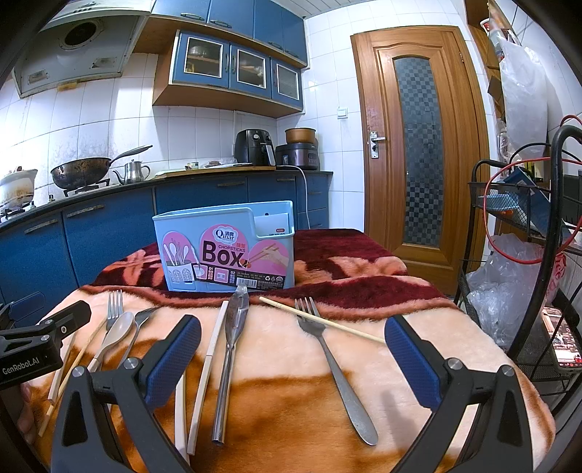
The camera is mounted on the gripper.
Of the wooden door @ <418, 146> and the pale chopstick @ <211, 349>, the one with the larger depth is the wooden door.
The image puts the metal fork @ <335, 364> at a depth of 15.3 cm.
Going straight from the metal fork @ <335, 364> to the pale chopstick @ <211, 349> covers 10.1 cm.
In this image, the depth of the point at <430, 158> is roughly 107.3 cm.
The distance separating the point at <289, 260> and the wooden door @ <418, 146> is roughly 130.1 cm.
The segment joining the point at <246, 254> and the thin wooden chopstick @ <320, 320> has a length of 12.1 cm.
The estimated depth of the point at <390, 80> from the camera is 100.4 cm.
